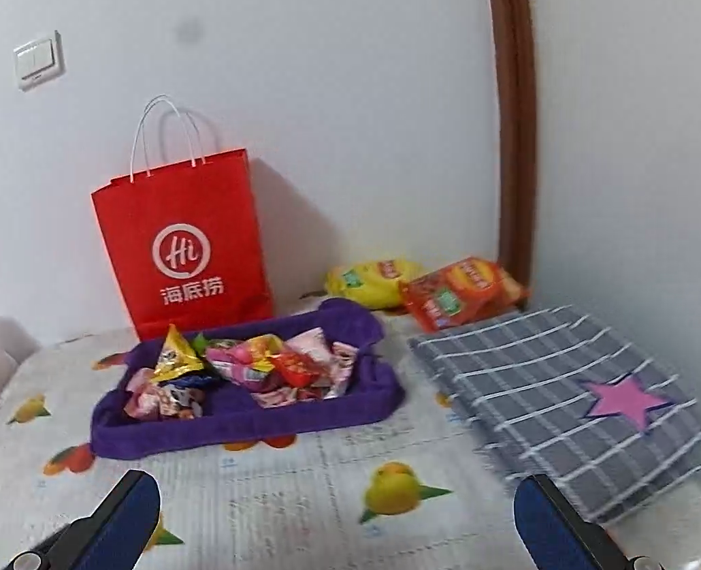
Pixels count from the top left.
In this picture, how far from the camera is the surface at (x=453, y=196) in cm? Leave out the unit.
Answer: 77.3
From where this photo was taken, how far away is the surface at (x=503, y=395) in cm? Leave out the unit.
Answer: 41.2
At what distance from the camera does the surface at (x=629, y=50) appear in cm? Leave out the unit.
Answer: 41.7
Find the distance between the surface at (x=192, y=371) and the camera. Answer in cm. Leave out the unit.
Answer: 49.1
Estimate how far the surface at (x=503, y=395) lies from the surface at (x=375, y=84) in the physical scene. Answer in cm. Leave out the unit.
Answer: 53.1
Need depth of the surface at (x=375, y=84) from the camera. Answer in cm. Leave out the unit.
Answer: 65.7
